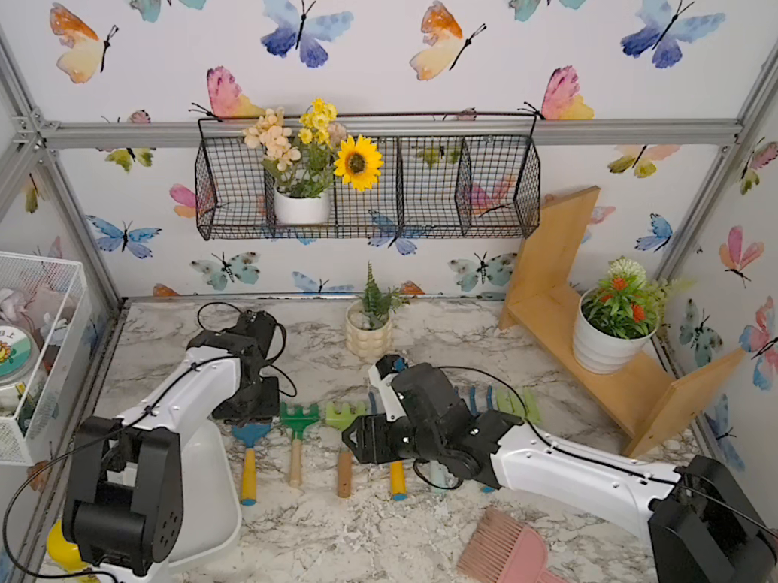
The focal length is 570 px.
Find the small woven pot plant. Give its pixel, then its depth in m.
(368, 322), 1.127 m
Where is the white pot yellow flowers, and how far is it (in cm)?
(302, 161), 88.5 cm
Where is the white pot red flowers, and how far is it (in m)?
(619, 315), 0.898 m
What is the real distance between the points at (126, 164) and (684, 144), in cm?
99.0
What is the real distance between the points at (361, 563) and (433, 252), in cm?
64.7
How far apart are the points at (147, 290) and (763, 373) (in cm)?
118.9
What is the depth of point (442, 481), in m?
0.946
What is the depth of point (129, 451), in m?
0.544
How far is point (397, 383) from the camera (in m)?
0.698
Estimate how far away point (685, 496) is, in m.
0.505
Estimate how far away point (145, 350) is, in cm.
115.3
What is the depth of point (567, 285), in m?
1.156
